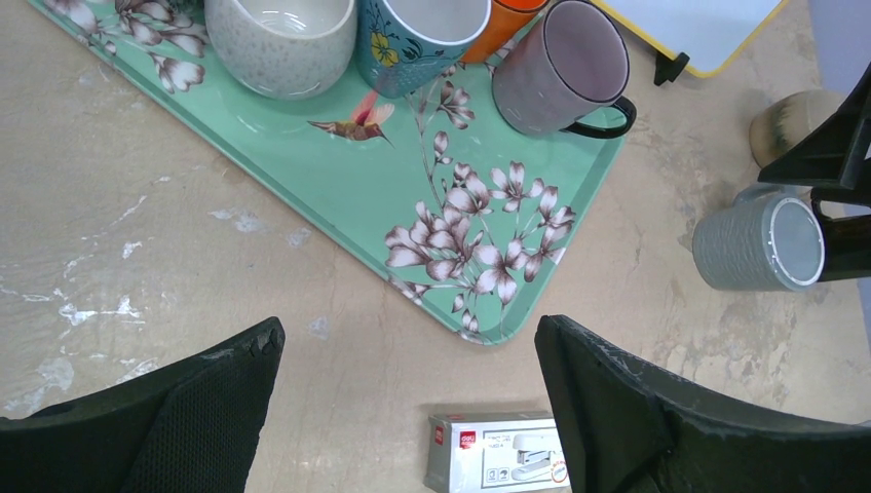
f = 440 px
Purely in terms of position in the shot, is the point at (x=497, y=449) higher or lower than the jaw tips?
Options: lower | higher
lower
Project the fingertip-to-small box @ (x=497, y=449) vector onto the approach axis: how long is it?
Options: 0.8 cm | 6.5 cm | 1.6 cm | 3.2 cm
3.2 cm
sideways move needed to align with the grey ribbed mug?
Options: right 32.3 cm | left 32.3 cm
right 32.3 cm
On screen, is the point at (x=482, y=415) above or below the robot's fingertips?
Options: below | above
below
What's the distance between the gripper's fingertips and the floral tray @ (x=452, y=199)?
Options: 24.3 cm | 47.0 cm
24.3 cm
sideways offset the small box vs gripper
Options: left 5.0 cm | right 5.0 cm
right 5.0 cm
